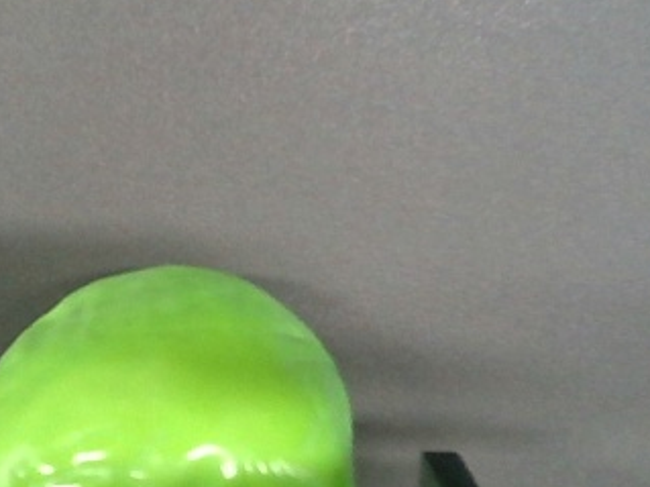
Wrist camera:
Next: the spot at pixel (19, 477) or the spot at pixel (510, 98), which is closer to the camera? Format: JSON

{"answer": "spot at pixel (19, 477)"}

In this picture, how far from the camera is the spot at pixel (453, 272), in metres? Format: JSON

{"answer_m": 0.186}

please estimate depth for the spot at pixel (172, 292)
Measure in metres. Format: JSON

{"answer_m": 0.141}

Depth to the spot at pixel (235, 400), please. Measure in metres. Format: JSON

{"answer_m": 0.123}

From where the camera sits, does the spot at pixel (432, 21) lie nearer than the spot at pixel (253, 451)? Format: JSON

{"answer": false}

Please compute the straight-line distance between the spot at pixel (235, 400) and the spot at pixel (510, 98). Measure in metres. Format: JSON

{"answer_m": 0.098}

